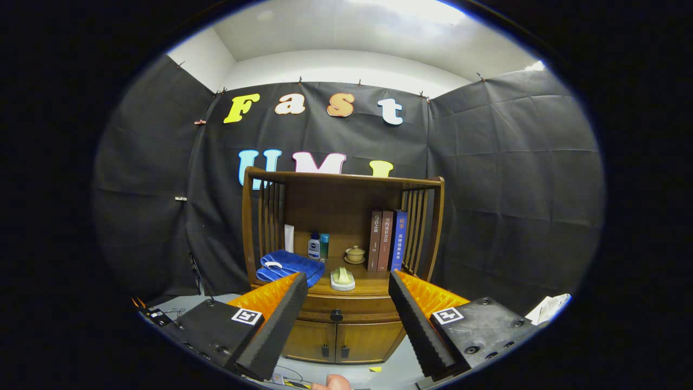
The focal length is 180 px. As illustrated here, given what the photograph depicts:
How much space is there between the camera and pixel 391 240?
62.7 cm

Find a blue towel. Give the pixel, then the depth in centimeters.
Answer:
(287, 265), 50.3 centimeters

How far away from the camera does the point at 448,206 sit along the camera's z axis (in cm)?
100.8

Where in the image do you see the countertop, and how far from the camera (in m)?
[373,284], 0.518 m

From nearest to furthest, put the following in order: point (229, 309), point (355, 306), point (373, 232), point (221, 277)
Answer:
point (229, 309), point (355, 306), point (373, 232), point (221, 277)

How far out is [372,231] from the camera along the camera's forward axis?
0.62 meters

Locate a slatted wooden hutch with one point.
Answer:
(343, 181)

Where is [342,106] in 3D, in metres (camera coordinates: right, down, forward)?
(-0.058, -0.795, 1.117)

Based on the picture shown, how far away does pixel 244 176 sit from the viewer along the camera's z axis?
1.397 ft

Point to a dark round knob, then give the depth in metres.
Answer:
(337, 314), 0.402 metres

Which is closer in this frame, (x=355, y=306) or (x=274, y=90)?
(x=355, y=306)

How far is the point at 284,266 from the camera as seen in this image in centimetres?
50.0

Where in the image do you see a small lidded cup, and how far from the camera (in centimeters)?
[355, 254], 68.5 centimeters

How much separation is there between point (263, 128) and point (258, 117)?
127 millimetres

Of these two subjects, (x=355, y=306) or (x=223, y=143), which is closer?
(x=355, y=306)

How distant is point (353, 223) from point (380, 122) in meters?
0.88

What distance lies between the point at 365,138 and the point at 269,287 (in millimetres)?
1186

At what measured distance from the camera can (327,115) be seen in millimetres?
1104

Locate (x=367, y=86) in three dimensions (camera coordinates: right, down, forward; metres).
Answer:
(0.134, -1.088, 1.152)

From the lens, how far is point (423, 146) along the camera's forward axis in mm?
1191

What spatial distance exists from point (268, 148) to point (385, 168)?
2.640 ft

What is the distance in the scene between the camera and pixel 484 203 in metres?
0.76
